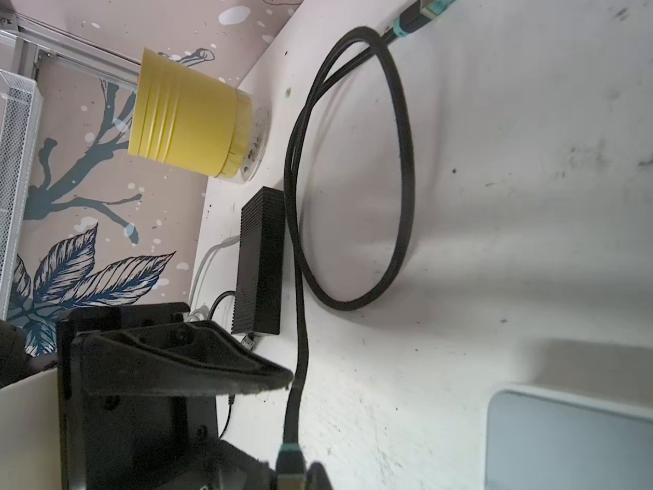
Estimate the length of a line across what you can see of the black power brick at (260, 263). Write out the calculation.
Real size ≈ 14.1 cm
Edges: (255, 333), (267, 187)
Apparent size = sqrt((267 - 255)^2 + (333 - 187)^2) = 146 px
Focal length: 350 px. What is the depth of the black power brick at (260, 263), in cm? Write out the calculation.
Distance from the camera = focal length * real size / apparent size = 350 * 14.1 / 146 = 33.8 cm
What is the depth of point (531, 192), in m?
0.145
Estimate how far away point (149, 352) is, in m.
0.133
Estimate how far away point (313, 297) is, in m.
0.289
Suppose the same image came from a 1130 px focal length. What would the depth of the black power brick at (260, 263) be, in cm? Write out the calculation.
Distance from the camera = focal length * real size / apparent size = 1130 * 14.1 / 146 = 109.1 cm
